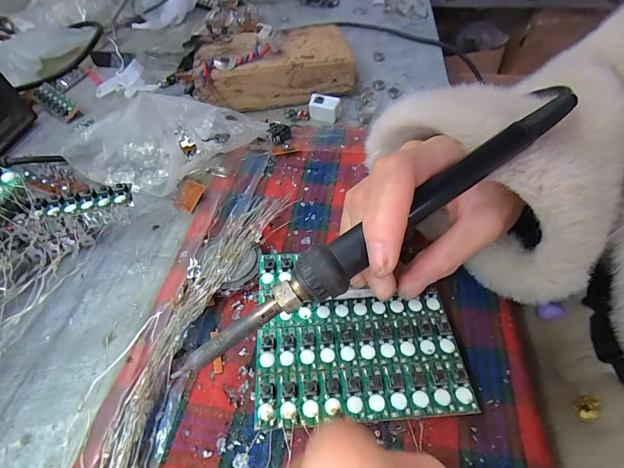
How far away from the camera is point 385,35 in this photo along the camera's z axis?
42.8cm

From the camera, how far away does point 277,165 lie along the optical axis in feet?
0.87

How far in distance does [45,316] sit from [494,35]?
182.5 centimetres

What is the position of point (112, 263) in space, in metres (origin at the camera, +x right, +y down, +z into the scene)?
(-0.127, 0.019, 0.214)

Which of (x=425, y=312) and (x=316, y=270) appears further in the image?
(x=425, y=312)

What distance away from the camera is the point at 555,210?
5.52 inches

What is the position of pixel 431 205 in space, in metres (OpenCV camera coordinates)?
(0.051, -0.012, 0.144)

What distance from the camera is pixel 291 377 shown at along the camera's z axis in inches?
5.98

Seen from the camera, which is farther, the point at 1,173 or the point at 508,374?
the point at 1,173

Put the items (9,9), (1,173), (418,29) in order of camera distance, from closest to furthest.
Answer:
(1,173)
(418,29)
(9,9)

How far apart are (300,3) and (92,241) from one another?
18.09 inches

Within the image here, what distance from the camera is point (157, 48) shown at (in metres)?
0.38

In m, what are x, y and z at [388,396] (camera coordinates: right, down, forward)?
(0.033, 0.071, 0.146)

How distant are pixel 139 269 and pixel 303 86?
8.38 inches

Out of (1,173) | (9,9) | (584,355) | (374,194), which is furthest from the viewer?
(9,9)

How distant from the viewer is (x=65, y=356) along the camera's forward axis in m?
0.18

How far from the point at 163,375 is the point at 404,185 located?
14.5 cm

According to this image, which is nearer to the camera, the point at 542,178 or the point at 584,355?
the point at 542,178

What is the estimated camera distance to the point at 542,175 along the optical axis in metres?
0.14

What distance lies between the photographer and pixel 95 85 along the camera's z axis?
0.35 m

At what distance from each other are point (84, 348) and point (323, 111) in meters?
0.25

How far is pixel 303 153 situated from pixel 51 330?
0.20 m

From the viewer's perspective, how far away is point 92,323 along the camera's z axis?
18.9 cm
